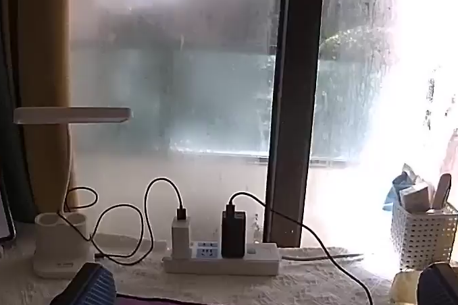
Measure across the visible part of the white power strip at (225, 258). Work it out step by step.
Actual span: about 18.9 cm
Edge pixels: (163, 257), (279, 259)
Apparent span = sqrt((279 - 163)^2 + (259 - 257)^2) = 116 px
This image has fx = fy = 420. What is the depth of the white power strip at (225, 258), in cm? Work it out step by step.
Depth = focal length * actual span / apparent span = 420 * 18.9 / 116 = 68.4 cm
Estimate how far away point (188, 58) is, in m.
0.813
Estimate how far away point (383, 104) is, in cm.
84.2
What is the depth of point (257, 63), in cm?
82.9
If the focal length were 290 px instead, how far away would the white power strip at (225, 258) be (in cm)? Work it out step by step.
Depth = focal length * actual span / apparent span = 290 * 18.9 / 116 = 47.2 cm
